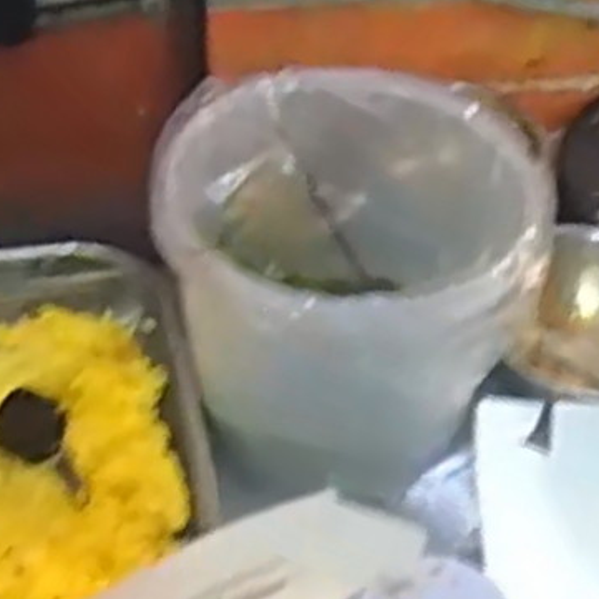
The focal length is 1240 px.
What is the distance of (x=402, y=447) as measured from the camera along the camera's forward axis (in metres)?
0.895

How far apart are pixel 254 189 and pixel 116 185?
0.815 feet

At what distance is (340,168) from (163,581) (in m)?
0.419

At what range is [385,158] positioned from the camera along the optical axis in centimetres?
103.3

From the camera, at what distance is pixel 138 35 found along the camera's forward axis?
1144 mm

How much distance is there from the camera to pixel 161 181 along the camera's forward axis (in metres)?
0.850

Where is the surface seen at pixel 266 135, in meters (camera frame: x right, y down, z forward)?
(-0.024, -0.121, 0.930)

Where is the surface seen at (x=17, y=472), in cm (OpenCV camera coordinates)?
(-20.2, 12.4, 90.6)

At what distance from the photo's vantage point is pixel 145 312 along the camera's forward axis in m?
1.056

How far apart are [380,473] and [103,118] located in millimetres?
450

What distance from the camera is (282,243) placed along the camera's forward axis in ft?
3.336

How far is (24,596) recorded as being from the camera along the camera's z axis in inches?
32.61

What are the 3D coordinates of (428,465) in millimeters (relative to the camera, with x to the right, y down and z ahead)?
(97, 125, 927)

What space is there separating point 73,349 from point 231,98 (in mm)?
234

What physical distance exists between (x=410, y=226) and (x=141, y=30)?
12.28 inches

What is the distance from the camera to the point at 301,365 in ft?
2.634

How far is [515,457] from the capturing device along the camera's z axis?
3.066ft
